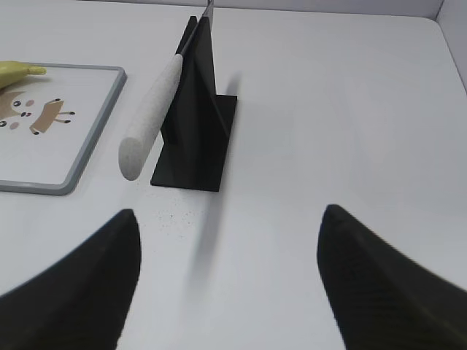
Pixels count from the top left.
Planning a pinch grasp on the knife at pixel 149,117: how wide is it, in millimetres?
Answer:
Just about 21 millimetres.
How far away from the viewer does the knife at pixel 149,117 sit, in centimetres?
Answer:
Somewhere near 26.2 centimetres.
